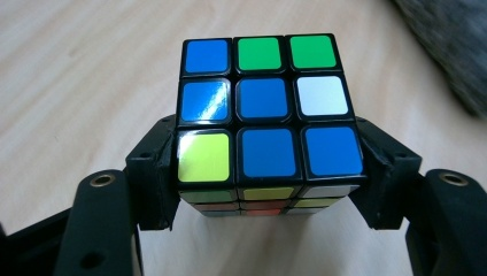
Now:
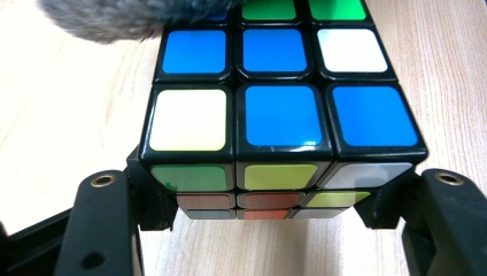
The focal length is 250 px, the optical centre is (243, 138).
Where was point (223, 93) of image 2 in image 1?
moved
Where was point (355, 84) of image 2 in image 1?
moved
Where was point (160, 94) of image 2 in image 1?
moved
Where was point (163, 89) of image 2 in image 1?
moved
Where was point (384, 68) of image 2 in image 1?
moved
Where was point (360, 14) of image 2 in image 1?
moved
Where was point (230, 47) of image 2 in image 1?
moved
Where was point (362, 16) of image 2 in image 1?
moved
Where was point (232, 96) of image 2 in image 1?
moved
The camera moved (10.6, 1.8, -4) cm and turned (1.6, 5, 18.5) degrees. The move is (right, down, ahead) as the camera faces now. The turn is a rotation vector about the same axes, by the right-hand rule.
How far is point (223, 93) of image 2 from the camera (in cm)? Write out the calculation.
Same point in image 1: it moved, so can't triangulate
Estimated depth ≈ 7.0 cm
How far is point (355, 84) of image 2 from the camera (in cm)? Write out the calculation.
Same point in image 1: it moved, so can't triangulate
Estimated depth ≈ 7.0 cm
